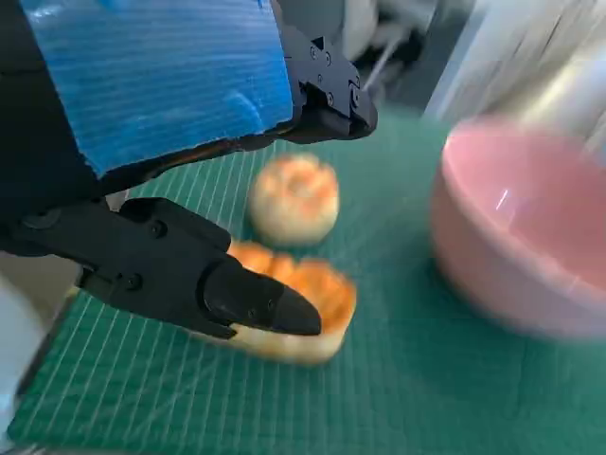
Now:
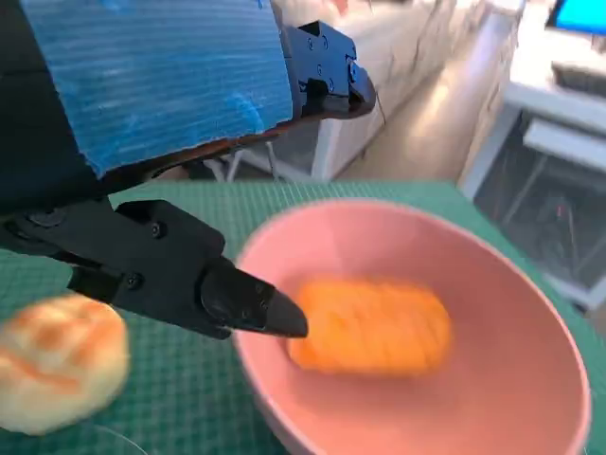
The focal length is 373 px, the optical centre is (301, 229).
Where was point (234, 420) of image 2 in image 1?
[398, 253]
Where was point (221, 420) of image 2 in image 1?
[388, 250]
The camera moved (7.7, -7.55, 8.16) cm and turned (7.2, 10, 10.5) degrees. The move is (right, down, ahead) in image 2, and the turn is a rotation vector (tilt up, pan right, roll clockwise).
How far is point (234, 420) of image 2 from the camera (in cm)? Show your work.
Match in image 1: (398, 253)
Lens distortion: small
Corrected for the turn = (398, 253) rotated by (-7.2, -10, -10.5) degrees = (339, 287)
Disparity in y = 287 - 420 = -133 px
Pixels from centre = 287 - 229 = 58 px
Depth = (focal length * move down - pixels from centre * move ahead) / disparity = (373 * (-7.55) - 58 * 8.16) / (-133) = (-2816.15 - 473.28) / (-133) = -3289.43 / (-133) = 24.7 cm
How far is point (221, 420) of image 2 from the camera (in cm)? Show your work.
Match in image 1: (388, 250)
Lens distortion: small
Corrected for the turn = (388, 250) rotated by (-7.2, -10, -10.5) degrees = (329, 286)
Disparity in y = 286 - 420 = -134 px
Pixels from centre = 286 - 229 = 57 px
Depth = (focal length * move down - pixels from centre * move ahead) / disparity = (373 * (-7.55) - 57 * 8.16) / (-134) = (-2816.15 - 465.12) / (-134) = -3281.27 / (-134) = 24.5 cm
